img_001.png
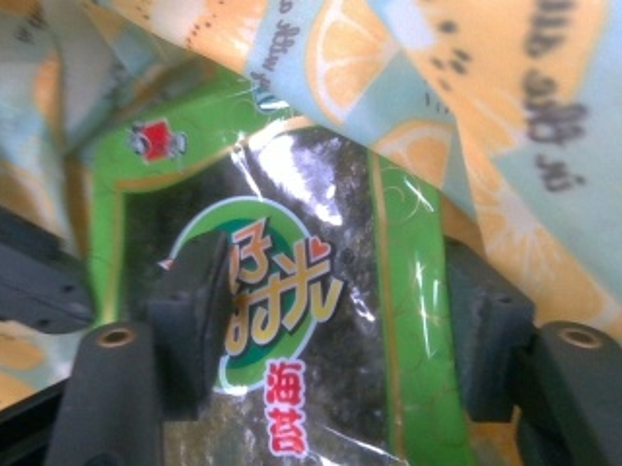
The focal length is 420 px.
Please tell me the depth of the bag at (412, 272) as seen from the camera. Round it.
The bag at (412, 272) sits about 9 cm away.
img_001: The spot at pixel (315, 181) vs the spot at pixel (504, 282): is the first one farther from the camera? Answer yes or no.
Yes.
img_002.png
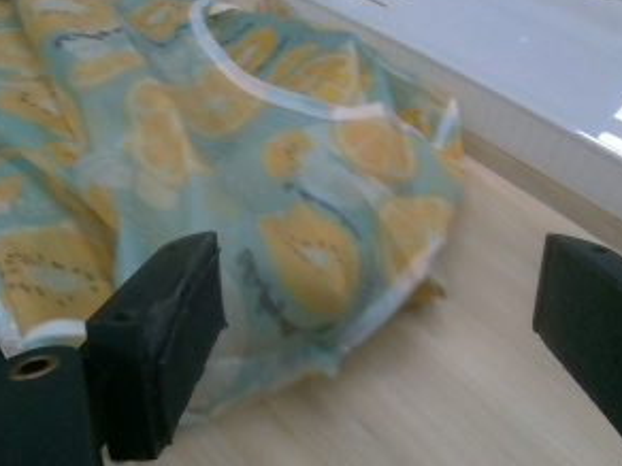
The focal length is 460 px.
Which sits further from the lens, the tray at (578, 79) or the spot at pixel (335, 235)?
the tray at (578, 79)
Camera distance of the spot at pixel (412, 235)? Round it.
Close to 18 cm.
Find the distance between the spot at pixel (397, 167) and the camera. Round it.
I'd estimate 19 cm.
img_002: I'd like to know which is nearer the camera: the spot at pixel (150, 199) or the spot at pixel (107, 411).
Going with the spot at pixel (107, 411).
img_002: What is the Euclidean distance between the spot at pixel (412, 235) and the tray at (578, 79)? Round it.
Close to 20 cm.
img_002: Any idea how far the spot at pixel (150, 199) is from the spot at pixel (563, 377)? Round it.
17 cm or so.
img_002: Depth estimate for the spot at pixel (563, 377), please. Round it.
Around 18 cm.
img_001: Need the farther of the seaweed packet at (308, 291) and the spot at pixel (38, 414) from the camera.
The seaweed packet at (308, 291) lies farther out.
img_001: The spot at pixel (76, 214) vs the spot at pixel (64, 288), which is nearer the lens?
Closer: the spot at pixel (64, 288)
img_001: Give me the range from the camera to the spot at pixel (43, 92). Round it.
The camera is 13 cm from the spot at pixel (43, 92).
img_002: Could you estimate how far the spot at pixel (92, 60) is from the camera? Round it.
Close to 19 cm.
